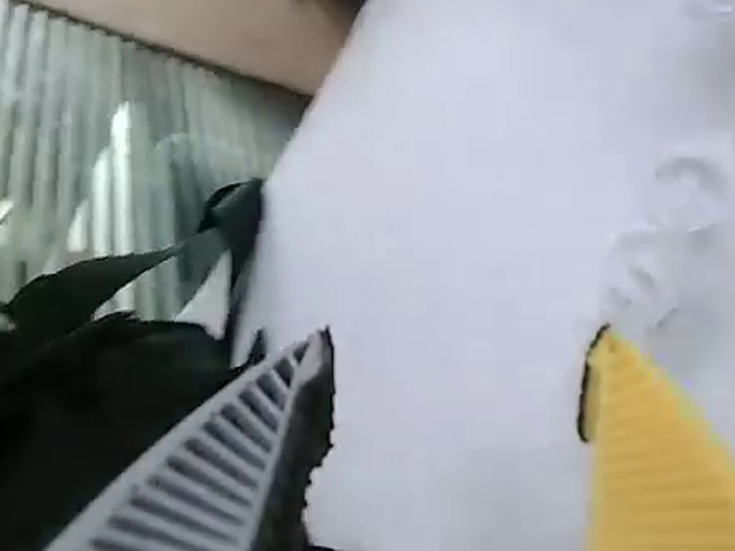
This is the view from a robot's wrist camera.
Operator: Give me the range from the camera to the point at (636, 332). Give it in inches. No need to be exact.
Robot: approx. 9 in
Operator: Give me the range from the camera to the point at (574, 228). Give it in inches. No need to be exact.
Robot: approx. 10 in
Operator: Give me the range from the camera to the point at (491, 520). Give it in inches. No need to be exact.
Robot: approx. 10 in
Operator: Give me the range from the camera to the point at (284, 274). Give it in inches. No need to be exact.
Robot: approx. 15 in
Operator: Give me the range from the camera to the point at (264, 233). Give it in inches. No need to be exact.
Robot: approx. 16 in
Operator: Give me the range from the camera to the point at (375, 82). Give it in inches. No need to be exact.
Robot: approx. 14 in
